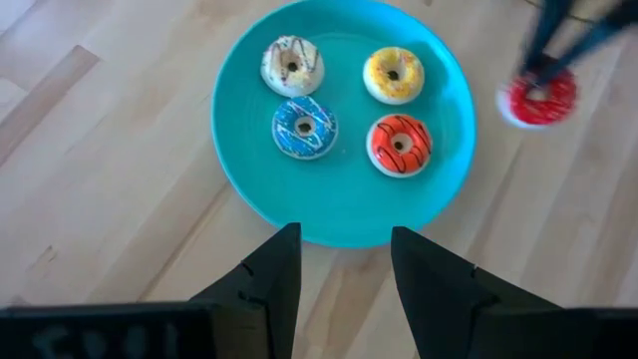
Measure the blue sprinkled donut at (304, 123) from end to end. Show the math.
Actual size ≈ 4.8 cm
Edge pixels: (276, 110), (329, 147)
Size in pixels = √((329 − 276)² + (147 − 110)²) = 65 px
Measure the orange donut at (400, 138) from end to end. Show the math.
Actual size ≈ 4.9 cm
Edge pixels: (368, 146), (432, 146)
Size in pixels = 432 − 368 = 64 px
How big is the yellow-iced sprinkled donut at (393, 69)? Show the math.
Actual size ≈ 4.8 cm
Edge pixels: (364, 75), (424, 75)
Size in pixels = 424 − 364 = 60 px
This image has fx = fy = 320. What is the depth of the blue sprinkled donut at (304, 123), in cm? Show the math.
Distance = focal length × actual size / size in pixels = 320 × 4.8 / 65 = 23.6 cm
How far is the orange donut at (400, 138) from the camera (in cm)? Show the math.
Distance = focal length × actual size / size in pixels = 320 × 4.9 / 64 = 24.5 cm
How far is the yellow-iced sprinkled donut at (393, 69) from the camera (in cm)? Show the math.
Distance = focal length × actual size / size in pixels = 320 × 4.8 / 60 = 25.6 cm
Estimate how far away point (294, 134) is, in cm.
23.5
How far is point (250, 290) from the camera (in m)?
0.063
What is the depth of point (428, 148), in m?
0.245
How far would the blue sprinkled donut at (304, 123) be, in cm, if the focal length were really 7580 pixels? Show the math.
Distance = focal length × actual size / size in pixels = 7580 × 4.8 / 65 = 559.8 cm
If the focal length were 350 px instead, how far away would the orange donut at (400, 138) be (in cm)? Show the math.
Distance = focal length × actual size / size in pixels = 350 × 4.9 / 64 = 26.8 cm
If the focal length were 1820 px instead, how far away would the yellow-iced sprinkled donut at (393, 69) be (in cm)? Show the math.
Distance = focal length × actual size / size in pixels = 1820 × 4.8 / 60 = 145.6 cm
